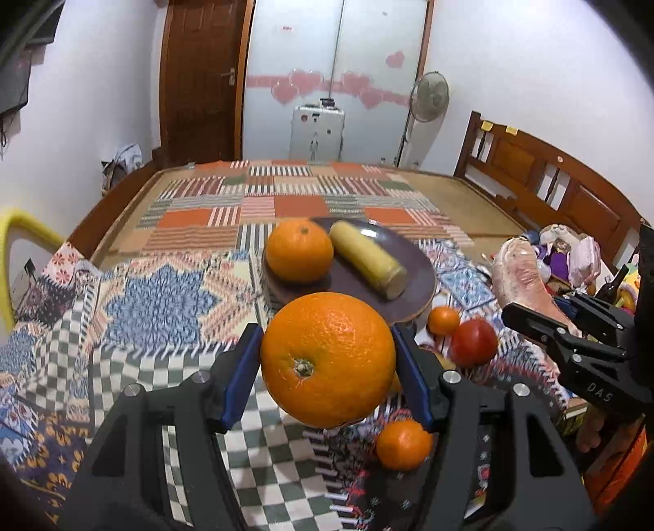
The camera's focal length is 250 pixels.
### Out of pixel (410, 175) and pixel (152, 438), which is closer in?
pixel (152, 438)

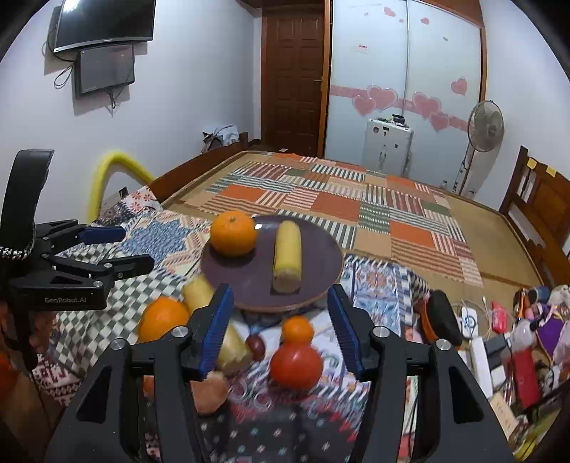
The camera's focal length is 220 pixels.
### Out of pixel (238, 144) and pixel (259, 367), which is closer in?
pixel (259, 367)

